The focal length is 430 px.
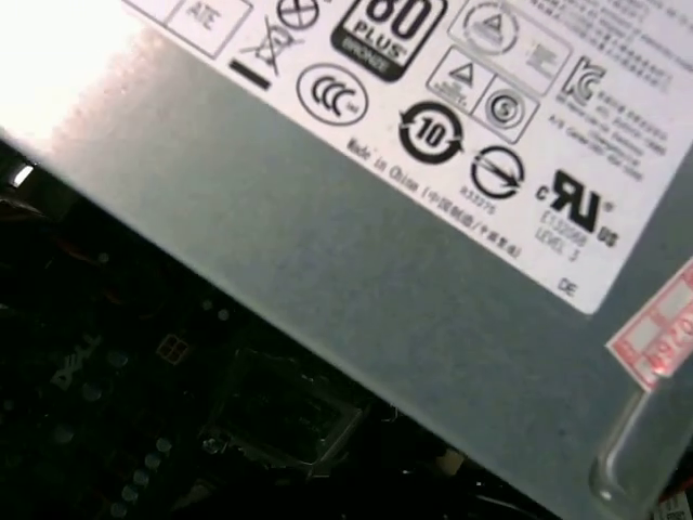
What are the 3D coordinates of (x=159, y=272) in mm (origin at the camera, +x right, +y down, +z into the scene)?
(-77, 3, 176)

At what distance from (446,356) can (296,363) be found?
0.469ft

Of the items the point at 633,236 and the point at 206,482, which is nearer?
the point at 633,236

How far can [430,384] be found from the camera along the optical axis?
43 mm

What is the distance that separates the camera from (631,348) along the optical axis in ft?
0.147

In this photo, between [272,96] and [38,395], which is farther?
[38,395]

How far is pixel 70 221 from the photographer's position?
0.156m

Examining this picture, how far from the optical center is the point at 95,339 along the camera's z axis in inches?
6.85

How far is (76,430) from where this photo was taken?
17.0 cm

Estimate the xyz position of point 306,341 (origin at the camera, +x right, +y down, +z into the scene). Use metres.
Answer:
(-0.004, 0.008, 0.043)

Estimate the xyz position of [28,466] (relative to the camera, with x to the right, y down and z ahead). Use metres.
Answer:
(-0.127, 0.080, 0.168)

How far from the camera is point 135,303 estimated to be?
175 millimetres

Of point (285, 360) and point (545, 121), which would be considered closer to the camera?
point (545, 121)

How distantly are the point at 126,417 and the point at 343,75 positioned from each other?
175 mm

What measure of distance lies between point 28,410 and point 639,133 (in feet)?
0.703

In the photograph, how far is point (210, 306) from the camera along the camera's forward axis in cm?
17.3

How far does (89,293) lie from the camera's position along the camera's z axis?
6.87 inches

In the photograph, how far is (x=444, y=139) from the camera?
4.5 cm

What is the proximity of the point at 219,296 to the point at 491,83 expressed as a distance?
151 mm

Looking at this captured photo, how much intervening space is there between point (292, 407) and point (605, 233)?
0.509 feet

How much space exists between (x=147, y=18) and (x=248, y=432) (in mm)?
162
